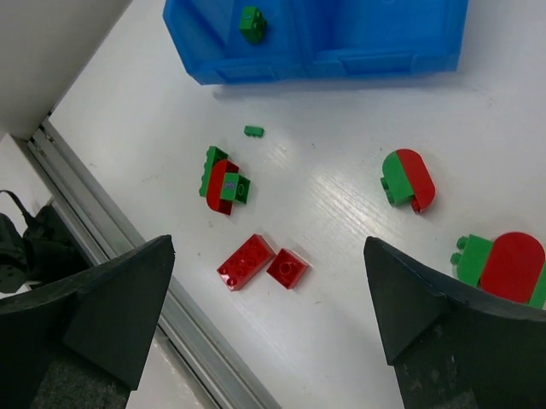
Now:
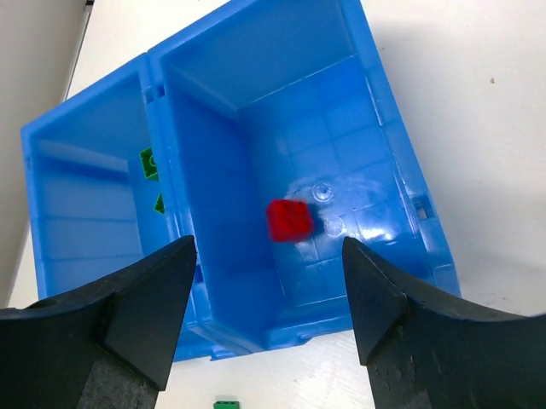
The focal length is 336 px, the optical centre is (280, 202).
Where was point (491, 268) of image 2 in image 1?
[486, 68]
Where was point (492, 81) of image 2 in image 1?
out of view
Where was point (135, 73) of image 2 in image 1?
out of view
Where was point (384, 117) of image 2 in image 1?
out of view
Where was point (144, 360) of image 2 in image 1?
on the gripper
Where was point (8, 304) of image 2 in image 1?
[101, 45]
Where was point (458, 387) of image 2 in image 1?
on the gripper
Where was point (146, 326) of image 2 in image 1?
on the gripper
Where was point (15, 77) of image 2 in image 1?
out of view
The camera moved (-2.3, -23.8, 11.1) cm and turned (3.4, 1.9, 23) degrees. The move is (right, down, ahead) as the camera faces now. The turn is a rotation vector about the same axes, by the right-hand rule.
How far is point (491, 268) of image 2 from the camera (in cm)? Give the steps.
In image 1: (486, 68)
Lens distortion: small
Without the rotation = (486, 68) rotated by (-3.4, -1.9, -23) degrees = (405, 28)
Shift in y = 28 - 268 = -240 px
Pixels from centre = 28 - 202 = -174 px
Depth = (focal length × move down - pixels from centre × move ahead) / shift = (336 × (-23.8) - (-174) × 11.1) / (-240) = (-7996.8 - (-1931.4)) / (-240) = -6065.4 / (-240) = 25.3 cm
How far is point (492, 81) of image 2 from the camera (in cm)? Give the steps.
In image 1: out of view, so can't triangulate
Estimated depth ≈ 25.9 cm
